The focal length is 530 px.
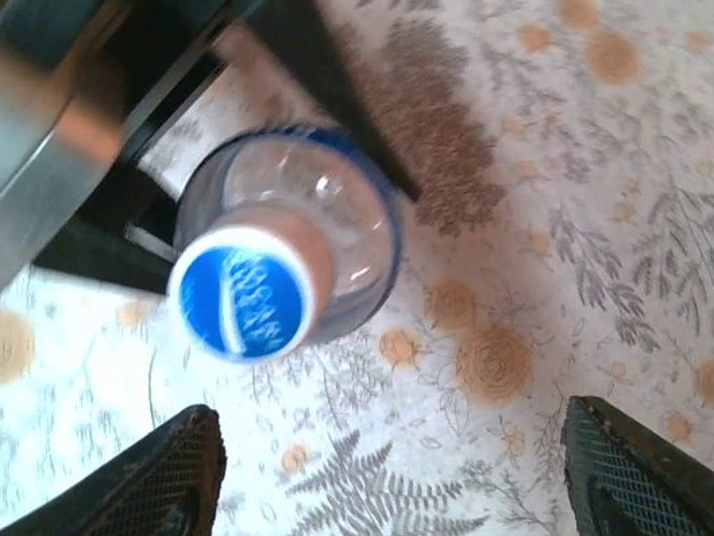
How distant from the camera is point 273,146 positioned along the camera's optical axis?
0.133 meters

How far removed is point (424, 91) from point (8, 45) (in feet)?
0.908

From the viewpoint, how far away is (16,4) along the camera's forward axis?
0.071m

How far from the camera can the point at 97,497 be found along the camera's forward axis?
0.063 m

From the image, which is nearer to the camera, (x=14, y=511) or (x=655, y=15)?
(x=14, y=511)

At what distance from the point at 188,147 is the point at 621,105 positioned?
0.276m

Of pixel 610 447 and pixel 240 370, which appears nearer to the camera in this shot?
pixel 610 447

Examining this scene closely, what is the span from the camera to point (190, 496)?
8.4 cm

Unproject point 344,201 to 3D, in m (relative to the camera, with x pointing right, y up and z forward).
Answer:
(-0.003, 0.017, 0.133)

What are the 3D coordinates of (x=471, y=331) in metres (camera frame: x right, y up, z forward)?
(0.066, -0.036, 0.302)

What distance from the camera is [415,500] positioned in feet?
0.937

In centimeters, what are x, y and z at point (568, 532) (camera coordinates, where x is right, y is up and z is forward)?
(11.8, -14.7, 29.0)

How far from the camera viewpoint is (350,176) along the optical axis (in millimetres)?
136

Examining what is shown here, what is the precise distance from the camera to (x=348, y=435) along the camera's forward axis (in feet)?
0.943

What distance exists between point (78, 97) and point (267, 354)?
0.055 m

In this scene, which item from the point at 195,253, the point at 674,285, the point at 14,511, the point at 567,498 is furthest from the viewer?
the point at 674,285

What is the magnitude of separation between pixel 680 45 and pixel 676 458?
37.9 centimetres

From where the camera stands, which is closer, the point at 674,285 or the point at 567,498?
the point at 567,498

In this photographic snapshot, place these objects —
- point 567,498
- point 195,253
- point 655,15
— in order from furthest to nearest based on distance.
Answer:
1. point 655,15
2. point 567,498
3. point 195,253

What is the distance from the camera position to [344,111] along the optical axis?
0.460 feet

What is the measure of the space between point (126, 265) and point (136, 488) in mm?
95

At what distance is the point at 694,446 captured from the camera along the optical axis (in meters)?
0.304

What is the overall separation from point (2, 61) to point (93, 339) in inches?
9.46
